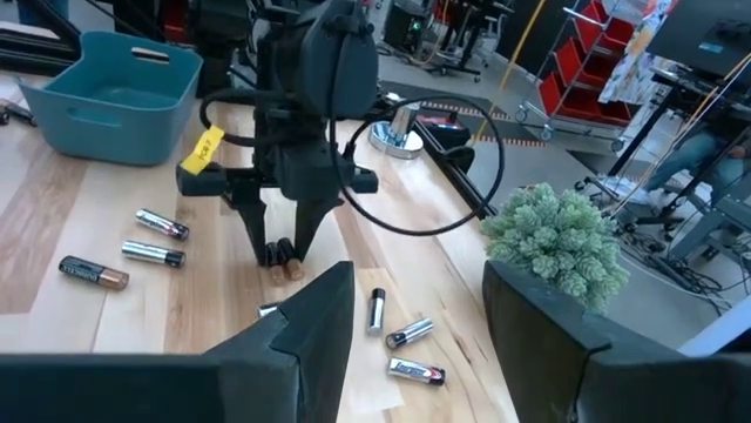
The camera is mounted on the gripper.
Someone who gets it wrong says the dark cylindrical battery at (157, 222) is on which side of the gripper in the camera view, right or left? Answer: Right
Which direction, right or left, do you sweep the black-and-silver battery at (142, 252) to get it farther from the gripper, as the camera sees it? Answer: Left
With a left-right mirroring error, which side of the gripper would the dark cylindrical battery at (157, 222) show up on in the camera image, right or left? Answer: Right
